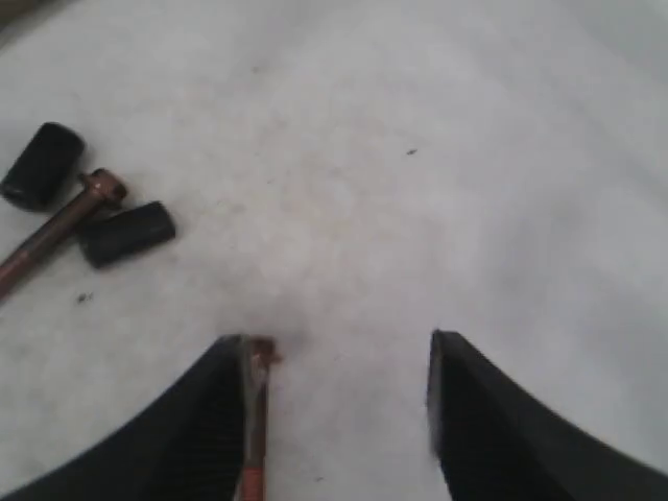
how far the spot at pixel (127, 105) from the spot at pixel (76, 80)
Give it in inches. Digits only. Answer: 0.8
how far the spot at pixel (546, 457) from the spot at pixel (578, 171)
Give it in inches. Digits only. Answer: 8.9
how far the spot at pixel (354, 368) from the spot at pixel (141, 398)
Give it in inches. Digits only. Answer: 3.1
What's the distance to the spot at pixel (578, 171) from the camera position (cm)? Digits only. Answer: 26.5
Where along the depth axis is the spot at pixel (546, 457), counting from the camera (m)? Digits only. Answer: 0.069
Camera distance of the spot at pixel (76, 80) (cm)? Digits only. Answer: 20.3
